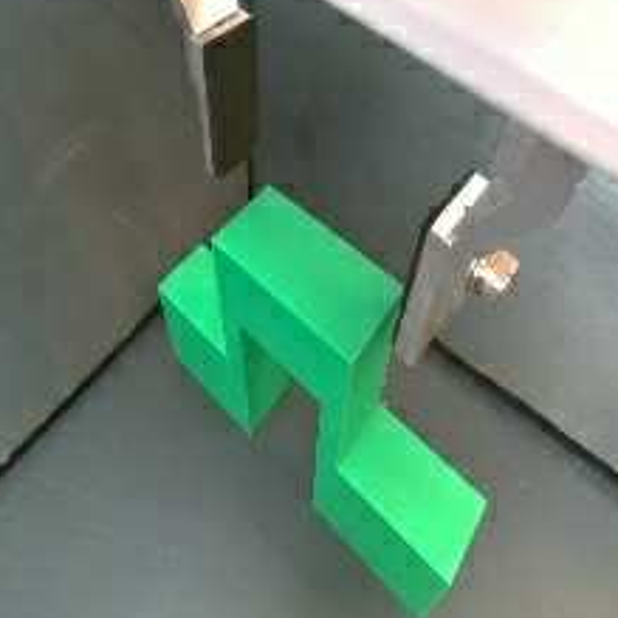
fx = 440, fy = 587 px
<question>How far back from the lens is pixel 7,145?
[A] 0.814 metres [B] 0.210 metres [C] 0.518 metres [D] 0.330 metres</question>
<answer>B</answer>
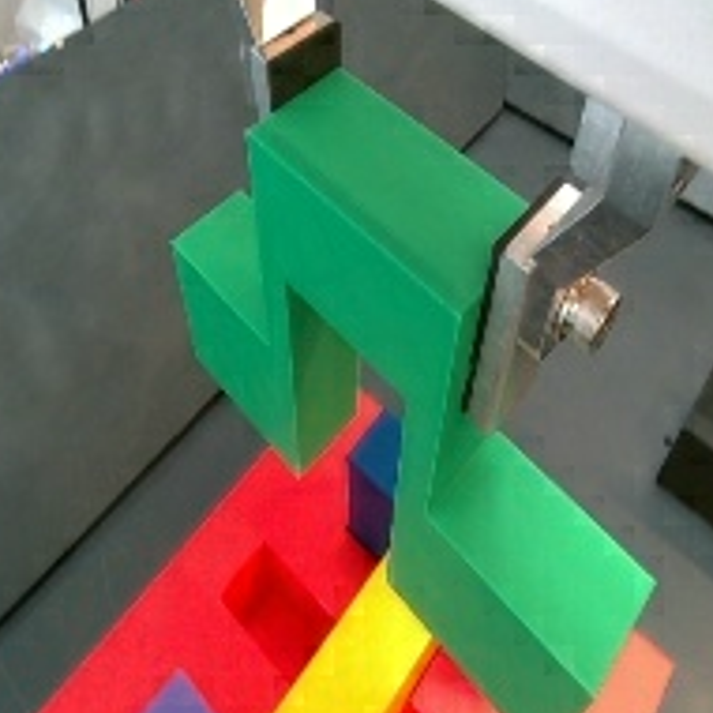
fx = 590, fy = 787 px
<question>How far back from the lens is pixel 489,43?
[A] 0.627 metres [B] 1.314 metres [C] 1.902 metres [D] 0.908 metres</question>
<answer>A</answer>
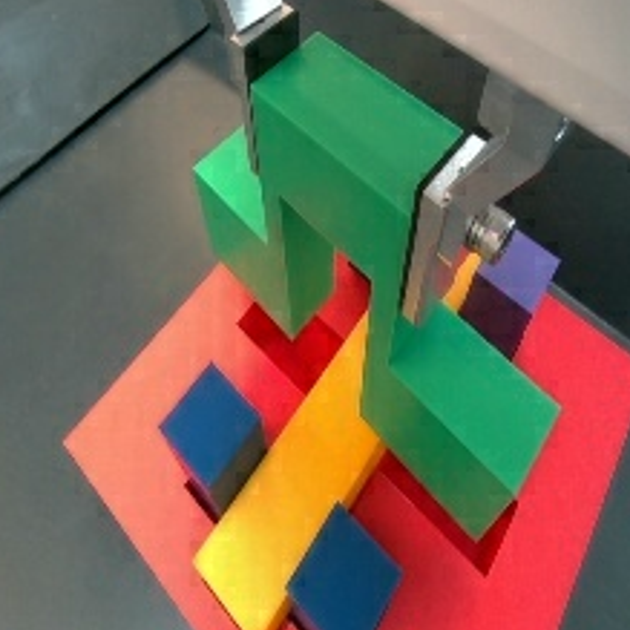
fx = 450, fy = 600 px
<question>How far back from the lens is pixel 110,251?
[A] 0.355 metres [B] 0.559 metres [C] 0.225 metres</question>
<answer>A</answer>
